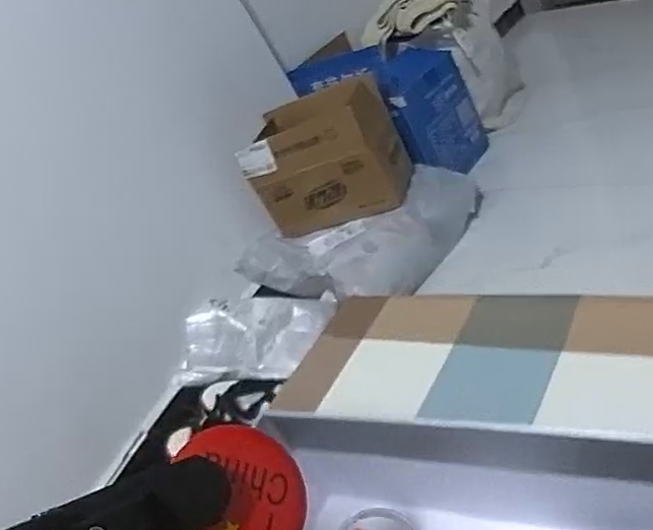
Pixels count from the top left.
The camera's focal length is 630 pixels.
What is the Euclidean distance between the spot at 138,248 and the shallow rectangular grey box at 483,446 in mm? Reply in plain English. -> That's roughly 988mm.
The spot at 157,133 or the shallow rectangular grey box at 483,446, farther from camera? Reply in plain English. -> Farther: the spot at 157,133
camera distance: the spot at 508,212 less than the flat round red badge at 240,506? (yes/no) -> No.
depth from camera for the spot at 138,248
Answer in mm. Reply in plain English. -> Looks like 1107mm.
Roughly how much farther back than the spot at 339,242 is the spot at 452,86 in mm? Reply in plain English. -> 204mm more distance.
Find the distance between the spot at 537,59 and the camera. Answer in mm. Reply in plain English. -> About 1867mm.
Find the depth of the spot at 172,166. Answer in mm. Reply in plain English. -> Looks like 1165mm.
